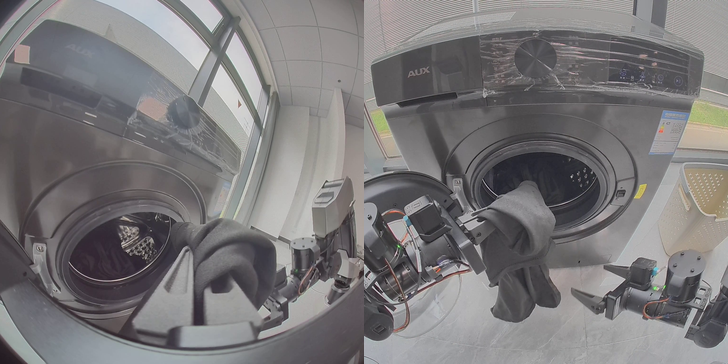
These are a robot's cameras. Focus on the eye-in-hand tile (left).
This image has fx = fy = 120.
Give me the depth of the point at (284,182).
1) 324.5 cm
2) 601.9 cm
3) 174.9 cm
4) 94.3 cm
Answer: 3) 174.9 cm
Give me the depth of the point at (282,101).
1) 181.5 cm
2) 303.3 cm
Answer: 1) 181.5 cm
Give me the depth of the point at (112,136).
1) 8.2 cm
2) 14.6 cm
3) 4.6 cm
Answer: 2) 14.6 cm
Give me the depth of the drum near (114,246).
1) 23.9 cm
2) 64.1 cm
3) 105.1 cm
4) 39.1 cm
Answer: 4) 39.1 cm
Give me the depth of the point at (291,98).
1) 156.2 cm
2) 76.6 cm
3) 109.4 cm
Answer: 1) 156.2 cm
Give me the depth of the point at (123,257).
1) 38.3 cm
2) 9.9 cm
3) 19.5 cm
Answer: 1) 38.3 cm
